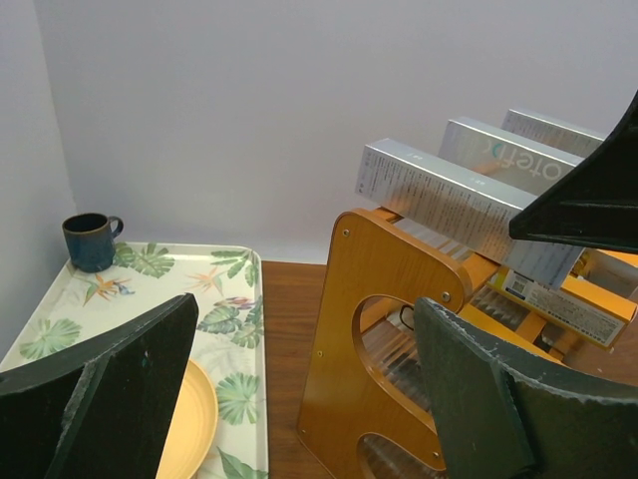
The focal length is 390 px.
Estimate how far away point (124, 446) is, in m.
0.092
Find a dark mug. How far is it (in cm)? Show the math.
Location: (90, 235)
Edge pixels: (92, 213), (92, 271)
Apparent size = 271 - 213 = 58 px
Physical size ≈ 9.4 cm
Depth = focal length × physical size / apparent size = 390 × 9.4 / 58 = 63.2 cm
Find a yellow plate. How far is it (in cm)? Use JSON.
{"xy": [193, 424], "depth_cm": 43.0}
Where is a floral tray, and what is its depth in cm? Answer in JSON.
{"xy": [85, 304], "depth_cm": 55.9}
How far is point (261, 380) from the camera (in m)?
0.488
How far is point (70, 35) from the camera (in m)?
0.535
